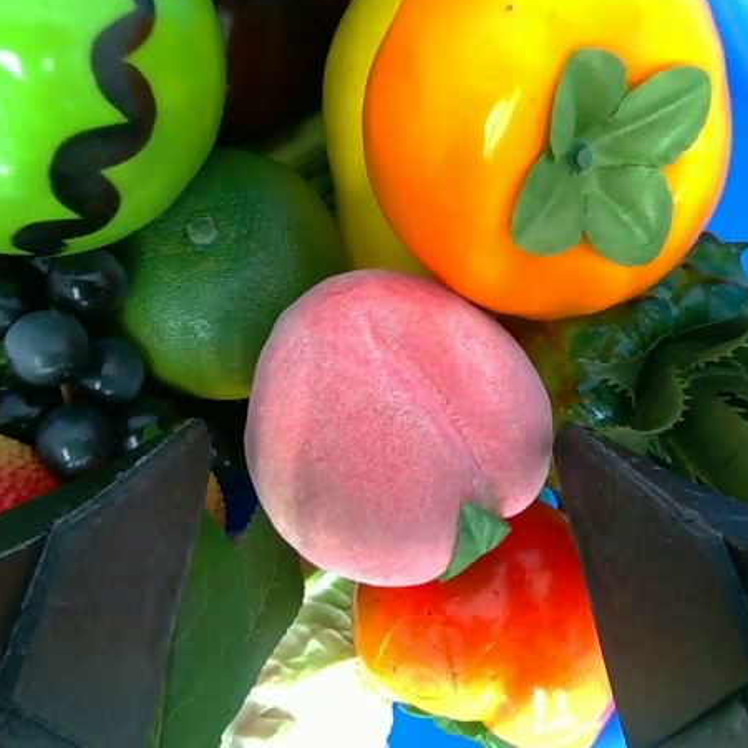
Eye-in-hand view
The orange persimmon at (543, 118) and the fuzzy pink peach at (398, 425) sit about 7 cm from each other.
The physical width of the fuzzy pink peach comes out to 7 cm.
